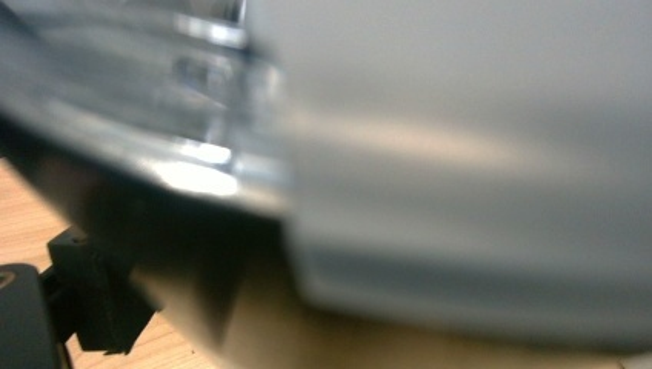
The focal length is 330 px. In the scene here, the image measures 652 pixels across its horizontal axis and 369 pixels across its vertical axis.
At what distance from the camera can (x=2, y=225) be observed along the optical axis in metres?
0.309

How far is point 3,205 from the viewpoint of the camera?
0.325 m

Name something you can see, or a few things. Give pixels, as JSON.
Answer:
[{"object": "cup", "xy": [429, 168]}]

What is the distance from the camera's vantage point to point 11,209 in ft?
1.054

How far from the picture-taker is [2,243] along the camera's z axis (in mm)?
295

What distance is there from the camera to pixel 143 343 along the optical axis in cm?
24.2
